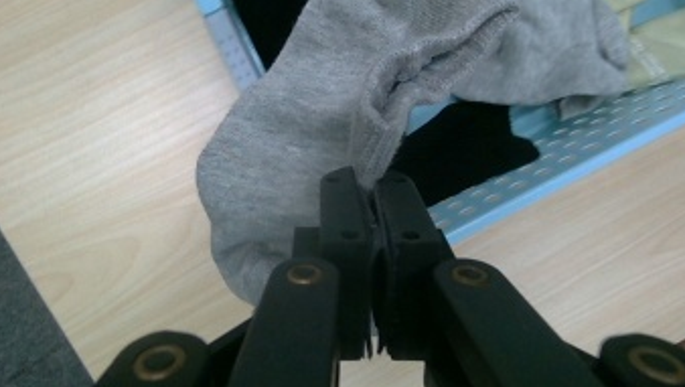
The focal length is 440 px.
The spot at pixel column 29, row 114 lies at roughly 258 millimetres from the camera.
From the lens, the basket at column 580, row 163 is about 223 millimetres away.
The spot at pixel column 677, row 292 has a depth from the camera of 337 millimetres.
The distance between the camera and the spot at pixel column 485, row 278 comes out to 72 millimetres.
In terms of distance to the camera, between the spot at pixel column 529, row 242 and the spot at pixel column 329, row 264 the larger belongs to the spot at pixel column 529, row 242.
The distance from the basket at column 580, row 163 to the spot at pixel column 29, row 114 is 314 millimetres.
The spot at pixel column 126, row 140 is at a depth of 267 millimetres.
In this image, the depth of the spot at pixel column 335, row 183 is roughly 107 millimetres.
